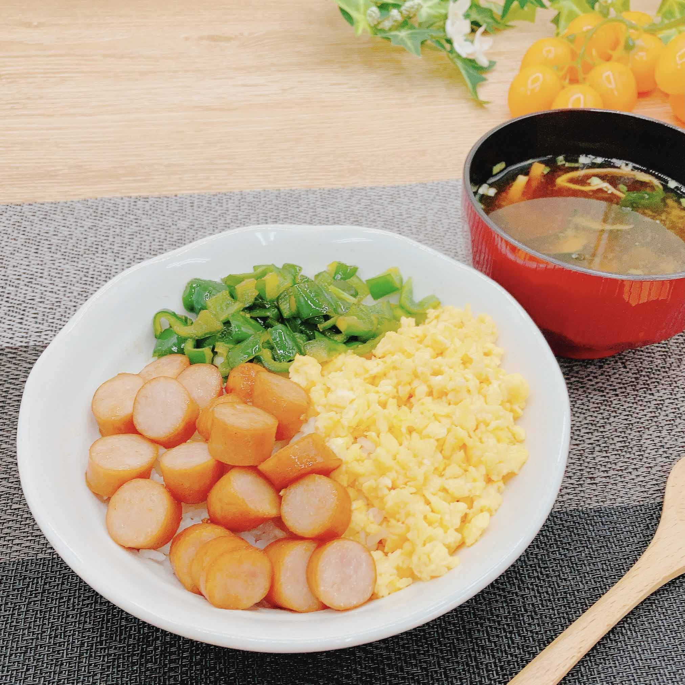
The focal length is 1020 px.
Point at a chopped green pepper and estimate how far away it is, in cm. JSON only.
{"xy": [198, 326], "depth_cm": 39.5}
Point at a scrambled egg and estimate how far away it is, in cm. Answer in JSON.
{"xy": [421, 438], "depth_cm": 35.7}
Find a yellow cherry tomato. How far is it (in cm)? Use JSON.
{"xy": [645, 61], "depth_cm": 56.6}
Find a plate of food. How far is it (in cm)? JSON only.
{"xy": [292, 439], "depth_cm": 37.6}
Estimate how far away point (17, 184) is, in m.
0.51
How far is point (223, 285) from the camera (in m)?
0.41
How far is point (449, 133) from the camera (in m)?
0.56
